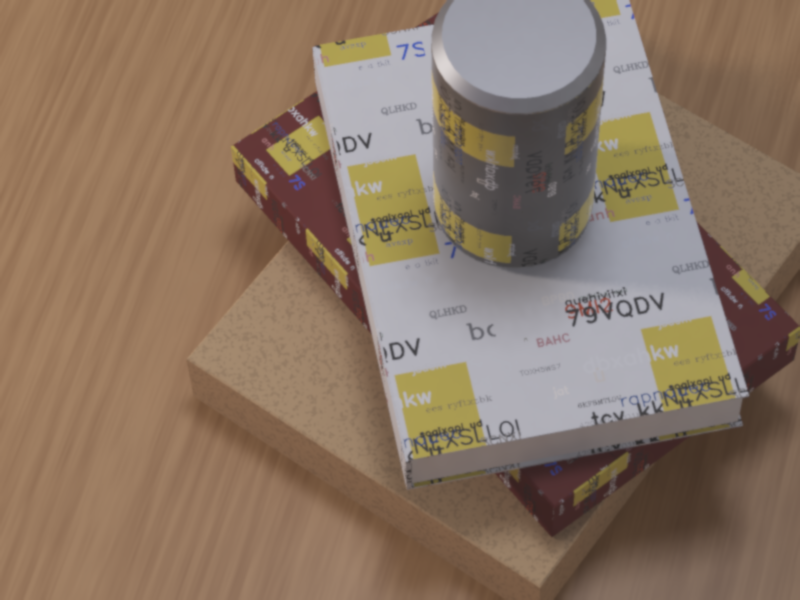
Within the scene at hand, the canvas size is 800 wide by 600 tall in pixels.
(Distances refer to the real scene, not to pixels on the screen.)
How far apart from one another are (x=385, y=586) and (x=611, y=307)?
15.5cm

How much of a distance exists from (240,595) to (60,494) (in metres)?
0.093

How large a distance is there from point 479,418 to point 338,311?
0.116 m

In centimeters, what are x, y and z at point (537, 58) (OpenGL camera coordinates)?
(5.1, 9.0, -96.8)

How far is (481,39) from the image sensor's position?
97.3cm

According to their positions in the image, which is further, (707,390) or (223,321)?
(223,321)

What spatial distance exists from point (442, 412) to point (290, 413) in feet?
0.298

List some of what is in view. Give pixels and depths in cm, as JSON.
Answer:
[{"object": "can", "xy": [516, 125], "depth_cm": 96.8}]

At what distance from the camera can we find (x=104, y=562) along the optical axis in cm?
110.4

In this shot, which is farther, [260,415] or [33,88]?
[33,88]

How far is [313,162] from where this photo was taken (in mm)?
1124

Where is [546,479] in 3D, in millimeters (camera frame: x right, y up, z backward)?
(59, -72, -1047)

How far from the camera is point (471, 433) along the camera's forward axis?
1.028 meters

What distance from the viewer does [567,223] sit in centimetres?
104.3

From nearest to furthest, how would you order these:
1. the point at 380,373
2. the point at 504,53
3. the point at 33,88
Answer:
the point at 504,53 < the point at 380,373 < the point at 33,88

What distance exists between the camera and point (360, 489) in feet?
3.609

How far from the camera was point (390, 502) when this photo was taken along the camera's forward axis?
3.575 feet

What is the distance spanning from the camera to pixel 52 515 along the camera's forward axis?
111.6 centimetres
